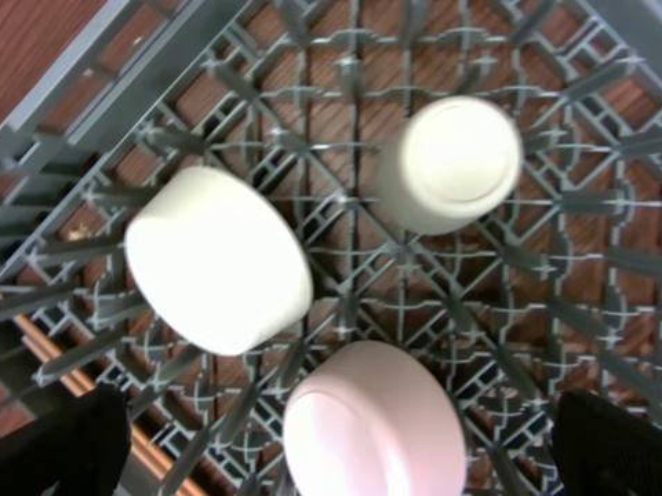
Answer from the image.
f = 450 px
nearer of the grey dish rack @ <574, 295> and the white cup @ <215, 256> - The white cup
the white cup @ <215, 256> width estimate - 10.3 cm
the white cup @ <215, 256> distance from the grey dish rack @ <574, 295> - 26.4 cm
